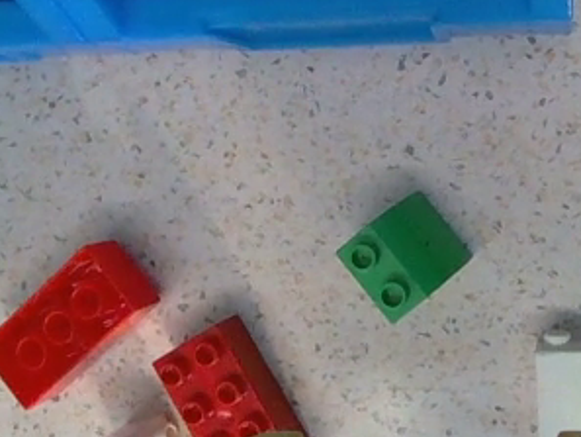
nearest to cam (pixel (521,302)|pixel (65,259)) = pixel (521,302)
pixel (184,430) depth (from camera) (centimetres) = 31.8
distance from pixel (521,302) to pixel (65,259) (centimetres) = 18.5
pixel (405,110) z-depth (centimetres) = 27.8
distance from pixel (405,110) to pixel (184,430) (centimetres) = 15.4
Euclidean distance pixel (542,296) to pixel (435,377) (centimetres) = 5.0
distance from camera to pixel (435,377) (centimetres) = 28.3
